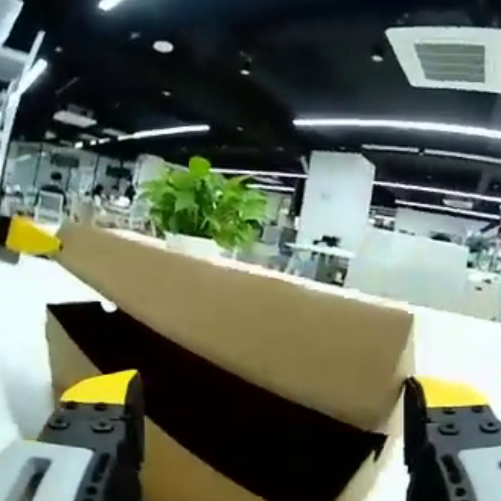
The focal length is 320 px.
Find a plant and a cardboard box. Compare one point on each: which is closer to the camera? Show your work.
Plant: pixel (195, 201), depth ≈ 78.3 cm
Cardboard box: pixel (245, 343), depth ≈ 11.3 cm
Comparison: 11.3 < 78.3
Closer: cardboard box
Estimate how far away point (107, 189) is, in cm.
495.5
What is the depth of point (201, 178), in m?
0.803
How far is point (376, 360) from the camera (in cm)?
8.8
